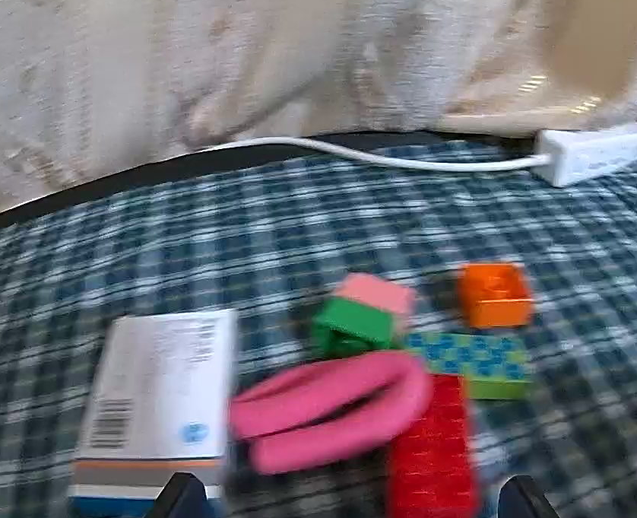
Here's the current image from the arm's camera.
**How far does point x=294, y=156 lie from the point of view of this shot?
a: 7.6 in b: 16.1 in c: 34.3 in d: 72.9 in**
b: 16.1 in

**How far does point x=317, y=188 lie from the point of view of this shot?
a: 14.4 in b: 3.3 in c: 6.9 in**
a: 14.4 in

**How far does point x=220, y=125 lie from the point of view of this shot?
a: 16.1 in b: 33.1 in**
a: 16.1 in

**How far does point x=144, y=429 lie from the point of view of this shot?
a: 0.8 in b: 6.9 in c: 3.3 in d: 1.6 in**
b: 6.9 in

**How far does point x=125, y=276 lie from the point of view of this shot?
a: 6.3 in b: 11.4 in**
b: 11.4 in

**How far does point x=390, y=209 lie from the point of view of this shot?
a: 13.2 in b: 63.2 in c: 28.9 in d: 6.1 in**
a: 13.2 in

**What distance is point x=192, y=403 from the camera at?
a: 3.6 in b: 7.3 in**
b: 7.3 in

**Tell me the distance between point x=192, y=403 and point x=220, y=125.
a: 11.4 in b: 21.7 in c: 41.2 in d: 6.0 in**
a: 11.4 in

